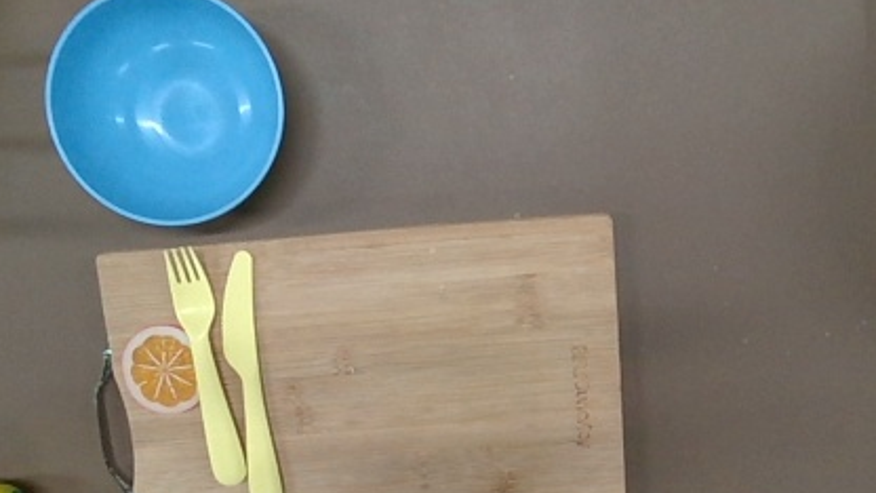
Prompt: Which half of the photo should I crop off to remove the orange at x=156, y=363, right or left? Answer in JSON.
Response: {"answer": "left"}

Prompt: Where would the yellow-green knife at x=241, y=296 land, top or bottom, once the image is given a quarter-turn clockwise? Answer in JSON.
Response: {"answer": "top"}

